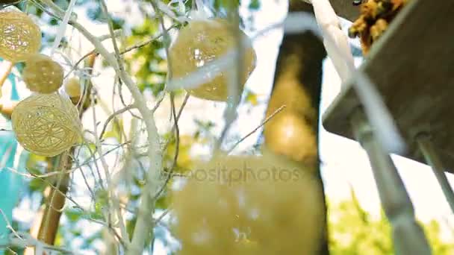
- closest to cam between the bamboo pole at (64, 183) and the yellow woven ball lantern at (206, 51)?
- The yellow woven ball lantern
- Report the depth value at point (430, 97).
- Roughly 771 millimetres
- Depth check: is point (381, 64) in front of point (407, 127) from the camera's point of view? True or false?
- True
